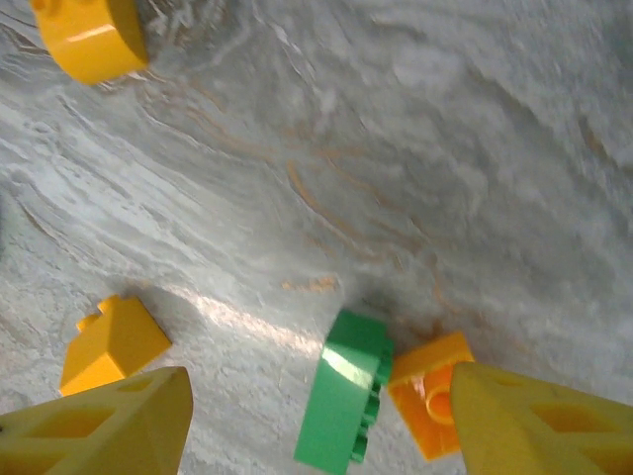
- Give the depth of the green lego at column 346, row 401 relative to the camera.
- It's 12.8 cm away.
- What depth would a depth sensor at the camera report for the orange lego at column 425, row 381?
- The depth is 13.5 cm.
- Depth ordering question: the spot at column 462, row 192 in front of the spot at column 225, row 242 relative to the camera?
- Yep.
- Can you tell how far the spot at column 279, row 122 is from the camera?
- I'd estimate 15.1 cm.
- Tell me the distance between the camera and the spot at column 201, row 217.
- 16.4 cm or so.
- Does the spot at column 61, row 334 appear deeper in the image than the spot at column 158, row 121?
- Yep.
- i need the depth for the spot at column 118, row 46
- The camera is 14.7 cm from the spot at column 118, row 46.
